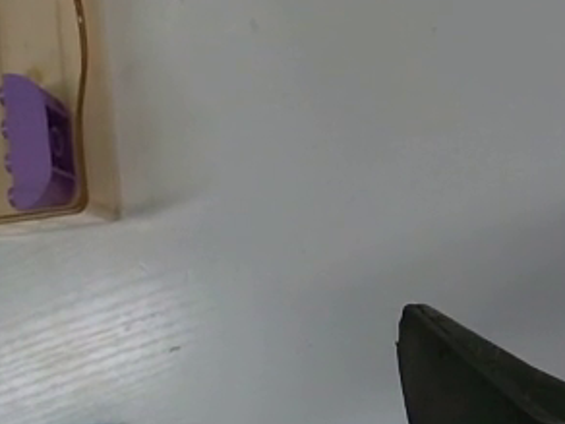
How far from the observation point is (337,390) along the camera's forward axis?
0.34 meters

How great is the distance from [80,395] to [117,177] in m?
0.10

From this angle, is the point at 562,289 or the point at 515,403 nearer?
the point at 515,403

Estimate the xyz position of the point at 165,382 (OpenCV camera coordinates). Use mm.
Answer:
(-55, 79, 347)

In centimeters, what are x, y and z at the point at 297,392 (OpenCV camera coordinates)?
(0.6, 8.1, 34.5)

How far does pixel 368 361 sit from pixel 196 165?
120 millimetres

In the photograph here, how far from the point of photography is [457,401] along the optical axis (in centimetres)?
11.6

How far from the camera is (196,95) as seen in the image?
1.189 ft

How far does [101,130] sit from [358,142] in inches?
4.81

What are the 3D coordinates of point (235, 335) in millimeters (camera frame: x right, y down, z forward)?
(-22, 57, 349)

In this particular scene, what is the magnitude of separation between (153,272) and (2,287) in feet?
0.24

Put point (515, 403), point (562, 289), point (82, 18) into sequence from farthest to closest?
point (562, 289) → point (82, 18) → point (515, 403)

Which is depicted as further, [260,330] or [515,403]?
[260,330]

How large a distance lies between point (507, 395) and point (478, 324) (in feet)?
0.84

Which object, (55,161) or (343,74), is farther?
(343,74)

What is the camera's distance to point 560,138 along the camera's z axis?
35.3cm

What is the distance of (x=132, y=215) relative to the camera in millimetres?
357

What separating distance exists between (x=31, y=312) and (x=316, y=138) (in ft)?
0.52

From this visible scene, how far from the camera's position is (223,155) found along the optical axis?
359 mm

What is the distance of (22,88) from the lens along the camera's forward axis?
0.33 metres

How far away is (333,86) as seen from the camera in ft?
1.18

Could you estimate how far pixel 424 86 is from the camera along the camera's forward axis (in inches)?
14.12

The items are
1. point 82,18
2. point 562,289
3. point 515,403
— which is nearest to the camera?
point 515,403
